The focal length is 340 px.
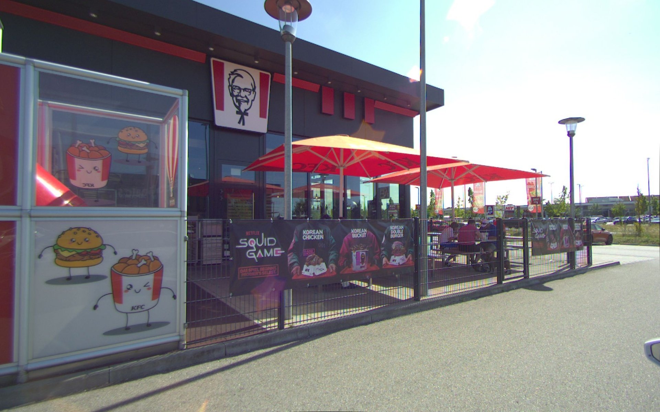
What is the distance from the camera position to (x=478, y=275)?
747 cm

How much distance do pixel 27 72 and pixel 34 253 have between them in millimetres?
1428

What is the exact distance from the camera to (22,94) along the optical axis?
2.73 m

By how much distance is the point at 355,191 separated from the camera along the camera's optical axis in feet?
53.3

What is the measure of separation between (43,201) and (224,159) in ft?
25.0

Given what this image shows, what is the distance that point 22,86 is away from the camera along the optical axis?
8.98ft

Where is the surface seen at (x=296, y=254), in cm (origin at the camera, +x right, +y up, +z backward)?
(-44, -54, -412)

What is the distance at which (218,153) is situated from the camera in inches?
407

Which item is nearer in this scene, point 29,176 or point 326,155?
point 29,176

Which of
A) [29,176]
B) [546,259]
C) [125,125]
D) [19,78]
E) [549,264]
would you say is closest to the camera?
[19,78]

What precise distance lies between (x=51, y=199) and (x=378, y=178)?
939cm

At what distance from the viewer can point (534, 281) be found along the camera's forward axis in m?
7.20

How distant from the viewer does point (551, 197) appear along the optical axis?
205 feet

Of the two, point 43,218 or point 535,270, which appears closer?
point 43,218

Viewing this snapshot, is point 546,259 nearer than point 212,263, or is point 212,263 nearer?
point 212,263

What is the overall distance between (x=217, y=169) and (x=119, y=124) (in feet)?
21.2

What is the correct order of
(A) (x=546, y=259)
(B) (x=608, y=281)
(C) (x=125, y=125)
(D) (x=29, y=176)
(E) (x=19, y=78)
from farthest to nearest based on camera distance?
1. (A) (x=546, y=259)
2. (B) (x=608, y=281)
3. (C) (x=125, y=125)
4. (D) (x=29, y=176)
5. (E) (x=19, y=78)

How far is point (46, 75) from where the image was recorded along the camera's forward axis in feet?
9.69

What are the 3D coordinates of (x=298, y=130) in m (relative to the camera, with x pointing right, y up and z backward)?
(-1.19, 2.66, -11.96)

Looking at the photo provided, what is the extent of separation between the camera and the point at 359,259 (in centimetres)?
469

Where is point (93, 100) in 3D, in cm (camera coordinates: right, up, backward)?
(-226, 98, -319)

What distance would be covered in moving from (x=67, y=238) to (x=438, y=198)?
162 feet

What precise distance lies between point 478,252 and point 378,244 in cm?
442
